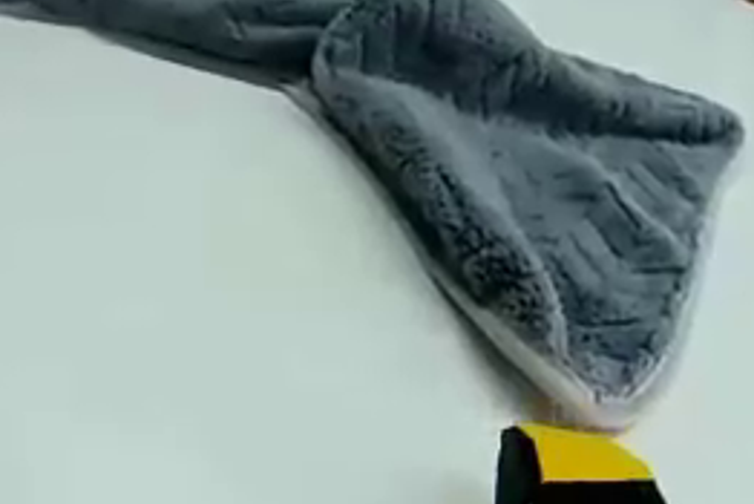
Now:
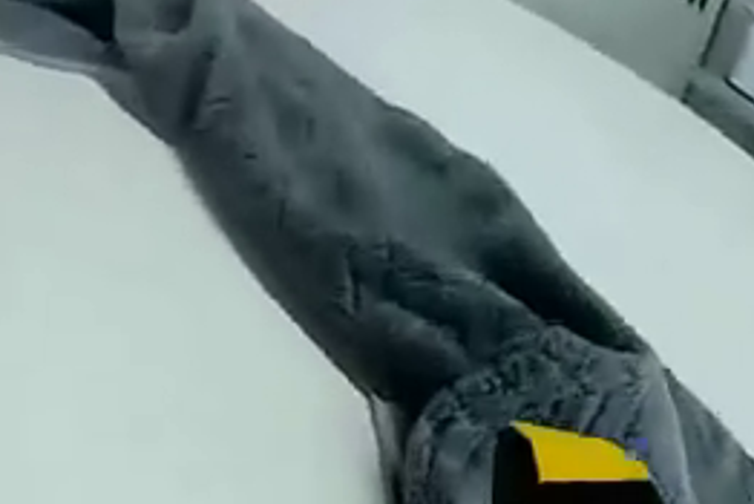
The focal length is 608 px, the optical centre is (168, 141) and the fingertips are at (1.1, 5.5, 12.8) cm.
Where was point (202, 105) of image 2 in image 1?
out of view
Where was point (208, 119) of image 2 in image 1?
out of view
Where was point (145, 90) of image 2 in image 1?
[44, 2]
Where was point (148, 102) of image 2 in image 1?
[50, 8]
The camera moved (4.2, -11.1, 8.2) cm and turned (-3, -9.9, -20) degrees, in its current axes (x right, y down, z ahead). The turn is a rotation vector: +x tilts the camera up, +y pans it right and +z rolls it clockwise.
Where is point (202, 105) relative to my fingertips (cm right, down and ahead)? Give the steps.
In image 1: out of view, so can't triangulate
Estimated depth ≈ 32.9 cm
Right of the camera = (x − centre x) × depth / focal length = (202 − 168) × 32.9 / 608 = 1.8 cm
Down from the camera = (y − centre y) × depth / focal length = (105 − 141) × 32.9 / 608 = -1.9 cm
Offset = (right, down, depth) − fingertips = (1.8, -1.9, 32.9) − (1.1, 5.5, 12.8) = (0.7, -7.4, 20.1) cm
Between the fingers? no
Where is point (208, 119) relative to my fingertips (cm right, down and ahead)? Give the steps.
In image 1: out of view, so can't triangulate
Estimated depth ≈ 31.9 cm
Right of the camera = (x − centre x) × depth / focal length = (208 − 168) × 31.9 / 608 = 2.1 cm
Down from the camera = (y − centre y) × depth / focal length = (119 − 141) × 31.9 / 608 = -1.2 cm
Offset = (right, down, depth) − fingertips = (2.1, -1.2, 31.9) − (1.1, 5.5, 12.8) = (1.0, -6.7, 19.1) cm
Between the fingers? no
